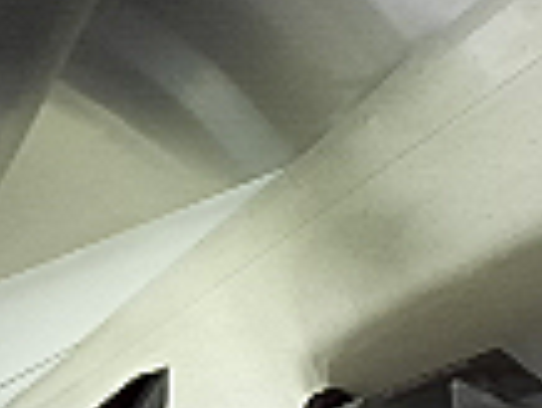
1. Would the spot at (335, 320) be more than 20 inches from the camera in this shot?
yes
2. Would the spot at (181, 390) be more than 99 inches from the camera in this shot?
no
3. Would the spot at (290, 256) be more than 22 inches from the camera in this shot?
yes
